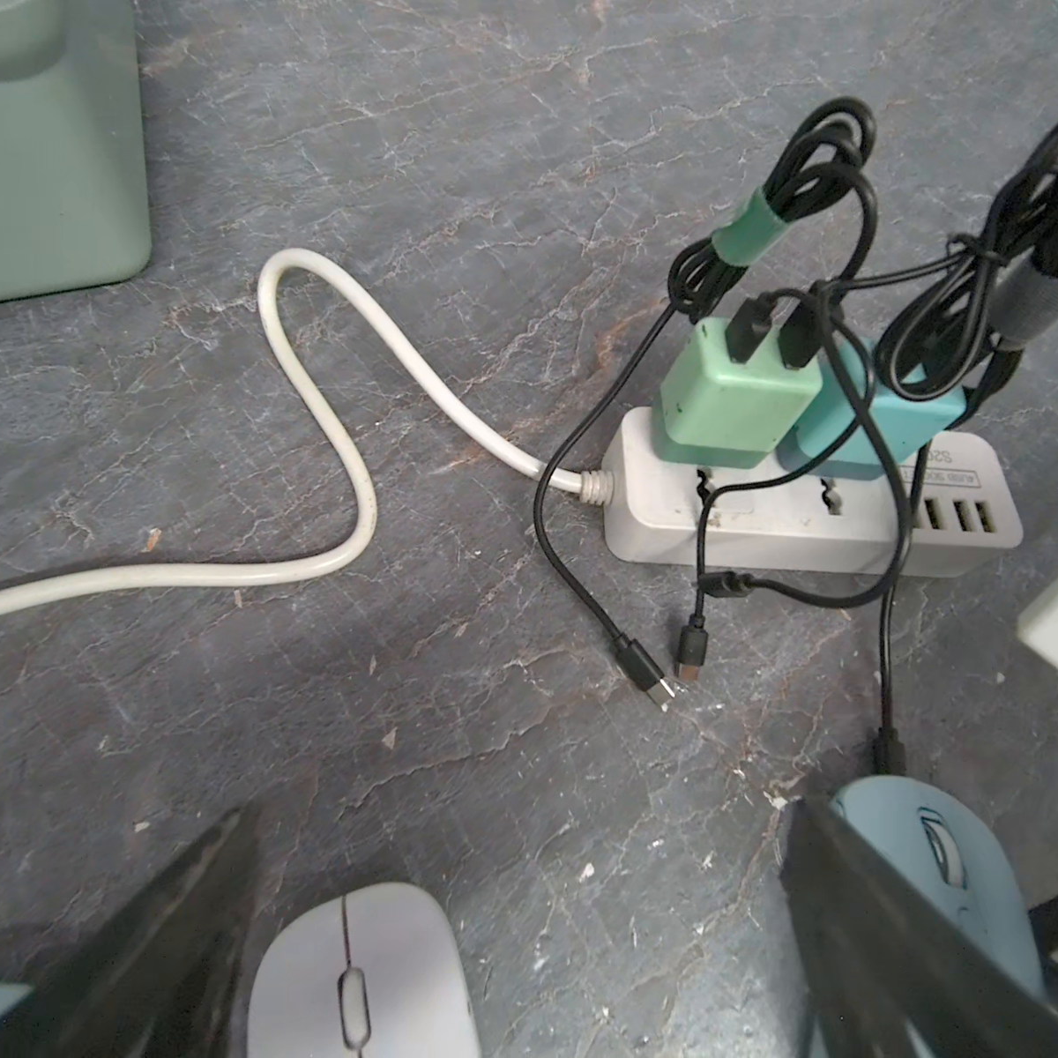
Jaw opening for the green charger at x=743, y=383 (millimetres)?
Probably around 44 millimetres.
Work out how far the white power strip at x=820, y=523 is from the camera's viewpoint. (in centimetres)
21.6 centimetres, roughly.
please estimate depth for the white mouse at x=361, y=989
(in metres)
About 0.154 metres from the camera.
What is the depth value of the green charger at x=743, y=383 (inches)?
Roughly 7.1 inches from the viewpoint.
